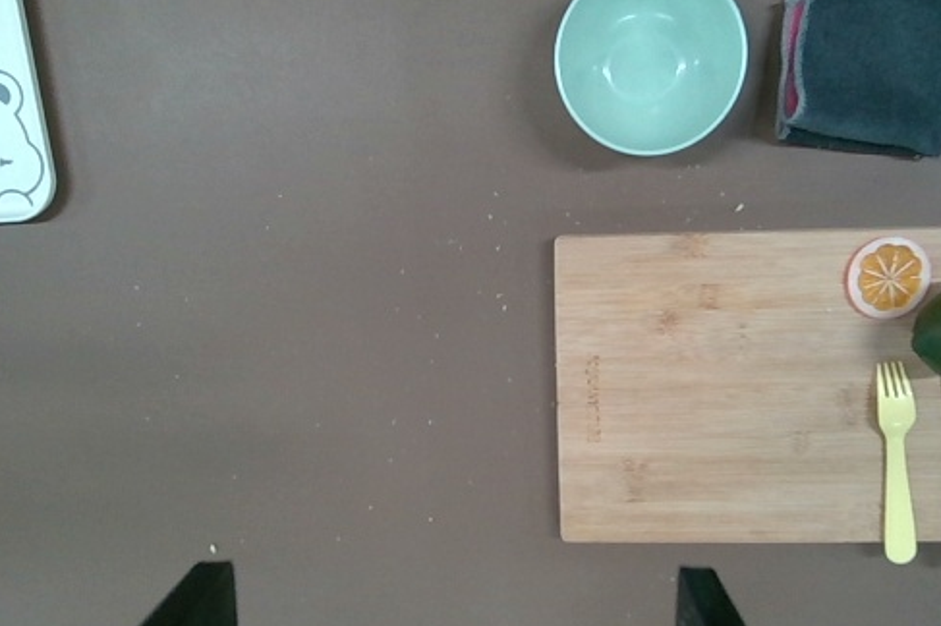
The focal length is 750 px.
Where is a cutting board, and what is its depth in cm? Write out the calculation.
Pixel: (715, 356)
Edges: (791, 231), (795, 541)
Apparent size = sqrt((795 - 791)^2 + (541 - 231)^2) = 310 px
True size: about 23.6 cm
Distance from the camera = focal length * true size / apparent size = 750 * 23.6 / 310 = 57.1 cm
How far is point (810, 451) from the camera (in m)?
0.553
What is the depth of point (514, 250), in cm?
55.5
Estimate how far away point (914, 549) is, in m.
0.558
